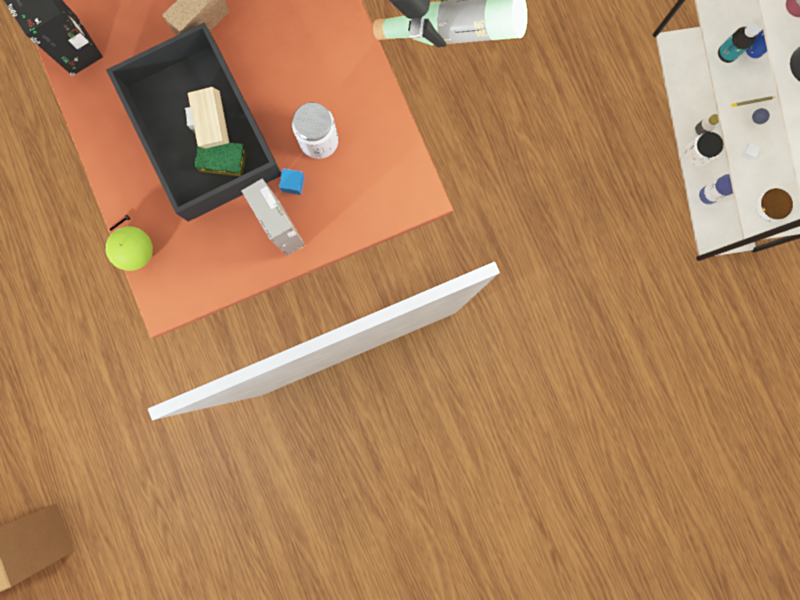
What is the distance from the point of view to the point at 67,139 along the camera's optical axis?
222.1 centimetres

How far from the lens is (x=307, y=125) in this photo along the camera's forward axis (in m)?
1.25

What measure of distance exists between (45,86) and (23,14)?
3.797ft

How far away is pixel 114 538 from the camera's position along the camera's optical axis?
2.11m

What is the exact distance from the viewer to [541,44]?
224.9cm

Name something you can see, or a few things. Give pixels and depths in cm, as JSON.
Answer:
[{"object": "block", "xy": [208, 117], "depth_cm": 128.1}]

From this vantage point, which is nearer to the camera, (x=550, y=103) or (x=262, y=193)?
(x=262, y=193)

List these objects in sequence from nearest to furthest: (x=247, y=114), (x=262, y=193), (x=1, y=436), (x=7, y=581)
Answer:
(x=262, y=193), (x=247, y=114), (x=7, y=581), (x=1, y=436)

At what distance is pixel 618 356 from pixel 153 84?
1.51 m

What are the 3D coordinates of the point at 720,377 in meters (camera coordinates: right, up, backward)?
(0.974, -0.236, -2.154)

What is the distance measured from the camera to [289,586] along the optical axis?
2098 mm

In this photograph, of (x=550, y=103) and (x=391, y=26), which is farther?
(x=550, y=103)

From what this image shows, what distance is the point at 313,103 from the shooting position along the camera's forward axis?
125.0cm

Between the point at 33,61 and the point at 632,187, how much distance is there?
1.93 metres

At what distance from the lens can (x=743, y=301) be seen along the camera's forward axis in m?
2.17

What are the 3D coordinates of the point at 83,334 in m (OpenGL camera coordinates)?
(-0.967, -0.105, -2.166)

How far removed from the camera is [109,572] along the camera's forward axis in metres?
2.10

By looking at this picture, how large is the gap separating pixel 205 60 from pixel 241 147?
201 millimetres
